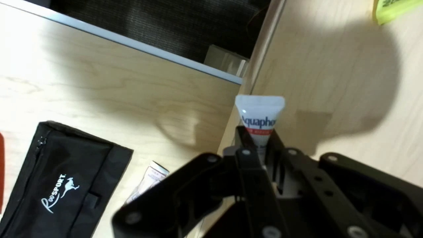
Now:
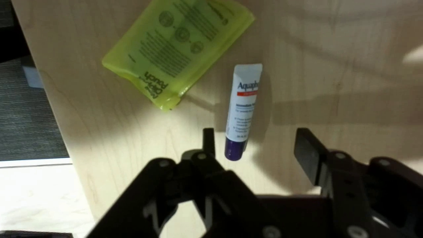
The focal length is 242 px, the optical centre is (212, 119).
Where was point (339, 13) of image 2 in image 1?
out of view
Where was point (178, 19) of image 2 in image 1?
out of view
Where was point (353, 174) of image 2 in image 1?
on the gripper
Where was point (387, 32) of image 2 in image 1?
out of view
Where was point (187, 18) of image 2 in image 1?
out of view
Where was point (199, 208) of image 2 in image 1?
on the gripper
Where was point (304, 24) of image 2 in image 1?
out of view
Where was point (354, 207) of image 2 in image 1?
on the gripper
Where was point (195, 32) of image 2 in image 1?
out of view
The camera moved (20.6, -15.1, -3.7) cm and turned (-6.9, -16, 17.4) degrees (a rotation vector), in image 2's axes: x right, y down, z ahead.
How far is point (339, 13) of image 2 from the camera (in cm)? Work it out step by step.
Match in image 1: out of view, so can't triangulate
Depth by eye ≈ 17.8 cm
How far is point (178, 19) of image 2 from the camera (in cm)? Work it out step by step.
Match in image 1: out of view, so can't triangulate
Depth by eye ≈ 15.6 cm
